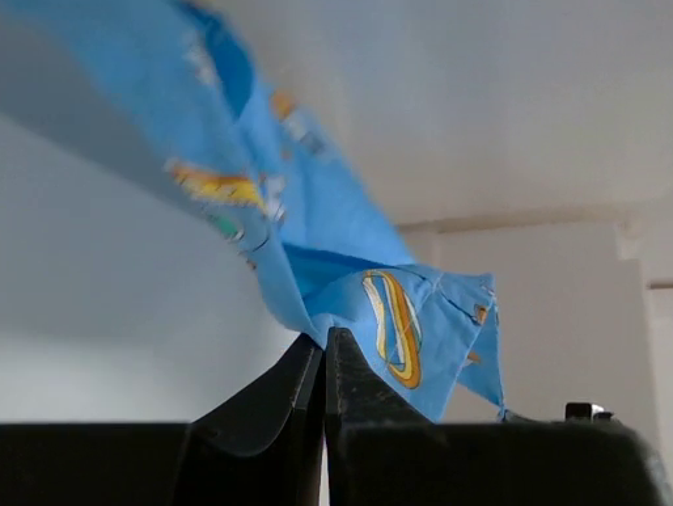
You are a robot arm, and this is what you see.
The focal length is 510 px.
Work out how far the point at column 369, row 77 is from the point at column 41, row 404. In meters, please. 0.44 meters
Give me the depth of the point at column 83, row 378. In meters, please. 0.35 meters
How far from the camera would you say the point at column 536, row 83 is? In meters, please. 0.56 meters
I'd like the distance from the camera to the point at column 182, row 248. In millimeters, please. 468 millimeters
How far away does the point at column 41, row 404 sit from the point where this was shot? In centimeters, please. 32 centimeters
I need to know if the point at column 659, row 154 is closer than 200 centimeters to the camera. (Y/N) Y
